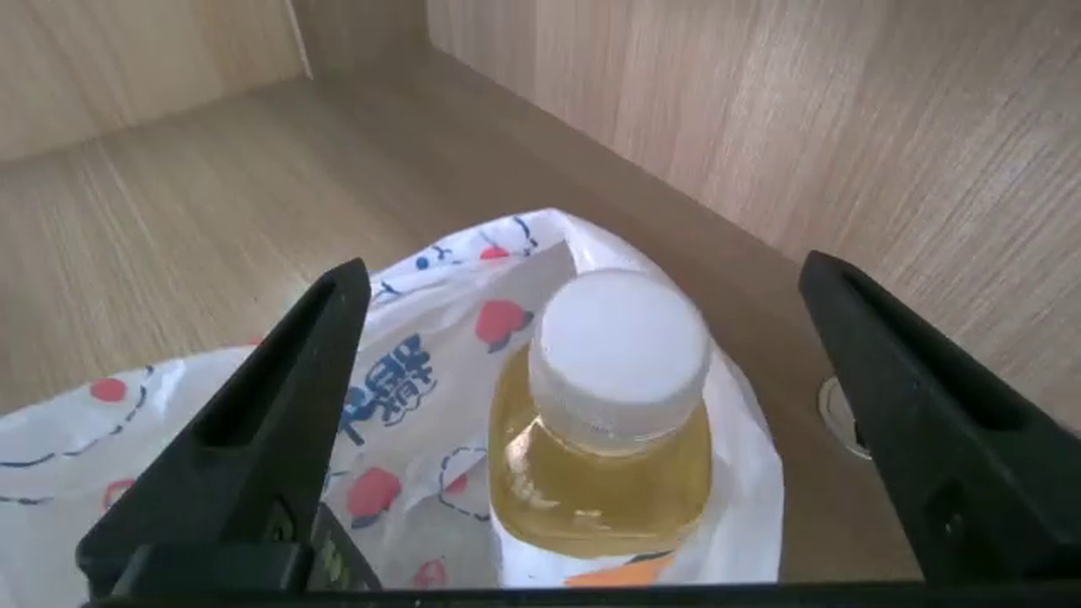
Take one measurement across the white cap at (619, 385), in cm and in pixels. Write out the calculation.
True span ≈ 4.1 cm
Edge pixels: (619, 271), (619, 453)
Span in the image = 453 - 271 = 182 px
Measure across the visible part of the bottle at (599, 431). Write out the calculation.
True span ≈ 7.3 cm
Edge pixels: (597, 272), (601, 556)
Span in the image = sqrt((601 - 597)^2 + (556 - 272)^2) = 284 px
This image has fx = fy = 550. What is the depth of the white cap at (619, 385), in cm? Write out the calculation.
Distance = focal length * true span / span in the image = 550 * 4.1 / 182 = 12.4 cm
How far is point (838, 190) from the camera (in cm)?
35.0
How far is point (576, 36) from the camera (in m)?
0.460
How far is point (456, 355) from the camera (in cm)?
27.3
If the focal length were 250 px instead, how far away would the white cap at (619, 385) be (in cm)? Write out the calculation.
Distance = focal length * true span / span in the image = 250 * 4.1 / 182 = 5.6 cm
